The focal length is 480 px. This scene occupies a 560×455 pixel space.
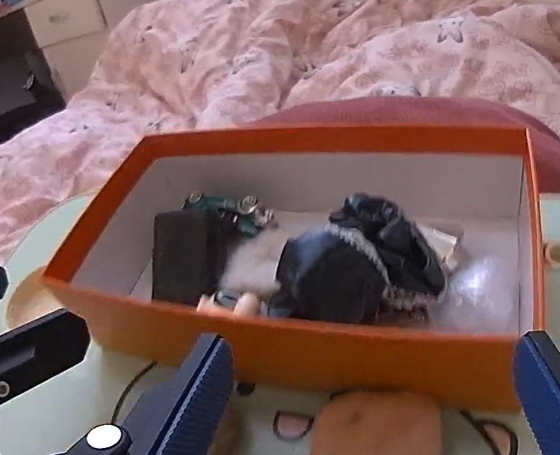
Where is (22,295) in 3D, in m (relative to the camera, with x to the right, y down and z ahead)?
(-0.207, 0.054, 0.335)

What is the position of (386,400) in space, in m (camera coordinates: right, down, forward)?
(0.041, 0.070, 0.180)

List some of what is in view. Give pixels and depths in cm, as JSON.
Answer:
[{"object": "black flat case", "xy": [182, 258], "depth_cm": 26.2}, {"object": "orange box", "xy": [374, 366], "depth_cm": 17.8}]

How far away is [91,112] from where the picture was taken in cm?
91.4

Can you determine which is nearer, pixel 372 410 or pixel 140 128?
pixel 372 410

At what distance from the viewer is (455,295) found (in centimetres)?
23.1

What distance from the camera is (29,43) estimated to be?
60.98 inches

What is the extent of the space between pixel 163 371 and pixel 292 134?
0.508ft

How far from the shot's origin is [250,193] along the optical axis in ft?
1.044

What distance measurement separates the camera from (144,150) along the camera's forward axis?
305 mm

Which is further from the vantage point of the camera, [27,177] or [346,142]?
[27,177]

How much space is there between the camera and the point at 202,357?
0.336 feet

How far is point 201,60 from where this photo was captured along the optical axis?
34.80 inches

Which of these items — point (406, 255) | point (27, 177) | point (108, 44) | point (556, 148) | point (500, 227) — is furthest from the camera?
point (108, 44)

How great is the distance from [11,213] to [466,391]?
0.688m

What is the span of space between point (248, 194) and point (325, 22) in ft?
2.378

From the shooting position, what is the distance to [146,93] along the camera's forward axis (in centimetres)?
99.5

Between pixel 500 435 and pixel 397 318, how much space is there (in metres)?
0.075
